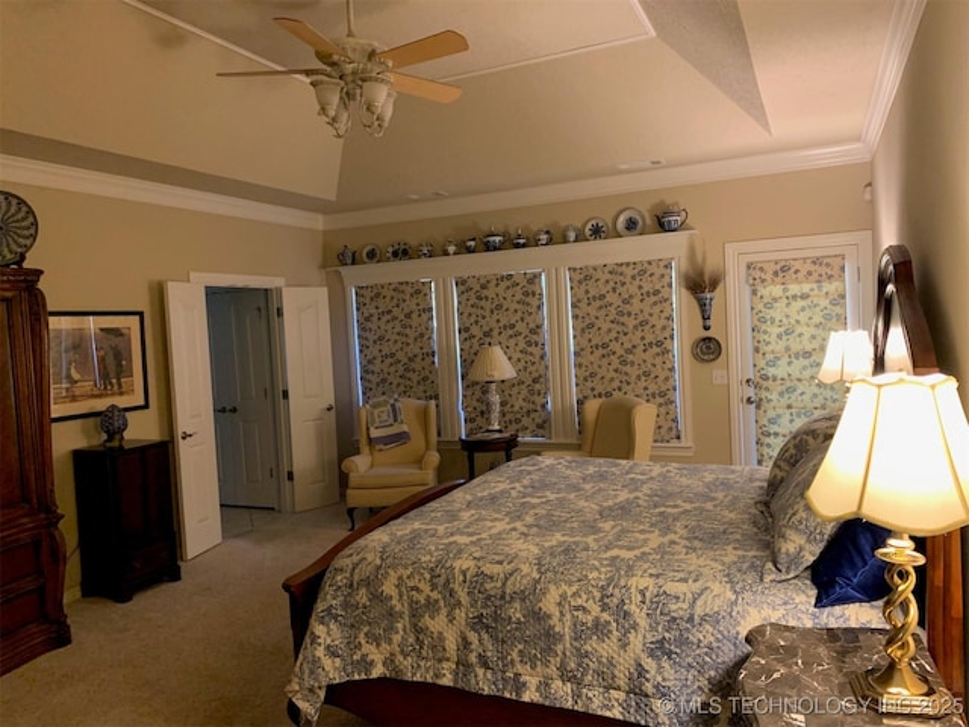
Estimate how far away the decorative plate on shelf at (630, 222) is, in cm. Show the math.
Opposite edges: (614, 222), (646, 222)
Real span ≈ 24.5 cm
Apparent span = 646 - 614 = 32 px
Focal length ≈ 700 px
Depth = focal length * real span / apparent span = 700 * 24.5 / 32 = 535.9 cm
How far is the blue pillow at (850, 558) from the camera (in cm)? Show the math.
Opposite edges: (850, 519), (850, 604)
Real span ≈ 24.0 cm
Apparent span = 604 - 519 = 85 px
Depth = focal length * real span / apparent span = 700 * 24.0 / 85 = 197.6 cm
